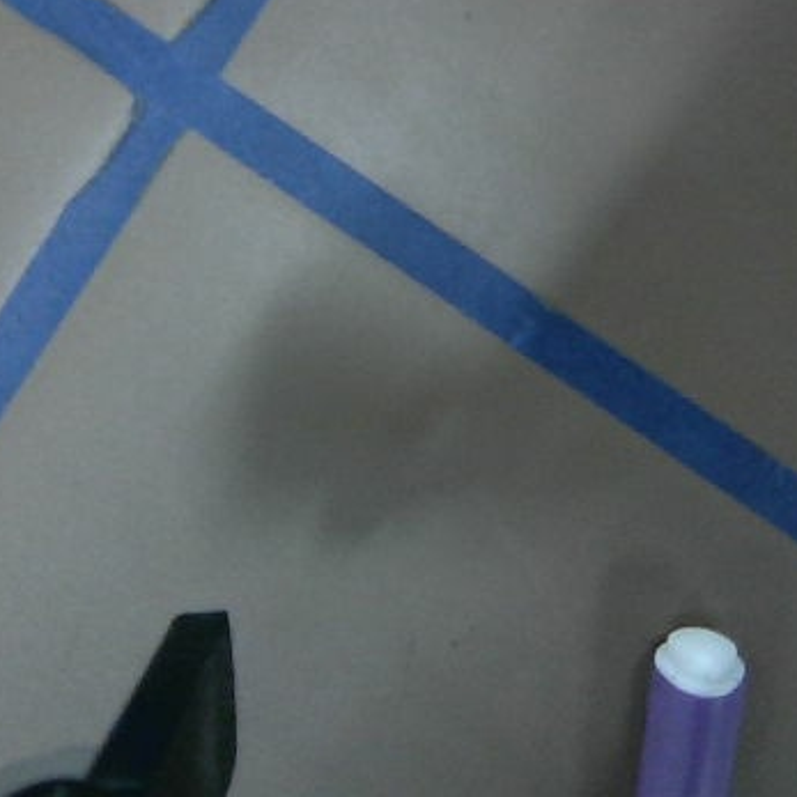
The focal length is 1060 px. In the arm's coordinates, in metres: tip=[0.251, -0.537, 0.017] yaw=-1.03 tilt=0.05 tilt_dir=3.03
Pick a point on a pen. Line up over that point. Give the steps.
Pen: at (699, 681)
Going straight down, the gripper lands at: (544, 548)
Offset right in the picture ≈ 0.026 m
Offset up in the picture ≈ -0.019 m
Picture right, in the arm's axes = (cos(yaw), sin(yaw)) = (cos(-1.03), sin(-1.03)) = (0.515, -0.857)
Picture up, in the arm's axes = (-sin(yaw), cos(yaw)) = (0.857, 0.515)
Move = offset right * picture right + offset up * picture up = 0.026 * (0.515, -0.857) + (-0.019) * (0.857, 0.515) = (-0.003, -0.032) m
New position = tip + move = (0.251, -0.537) + (-0.003, -0.032) = (0.248, -0.569) m
Distance to move = sqrt((-0.003)^2 + (-0.032)^2) = 0.032 m
Lined up already (within 0.02 m)? 0.032 >= 0.02, so no
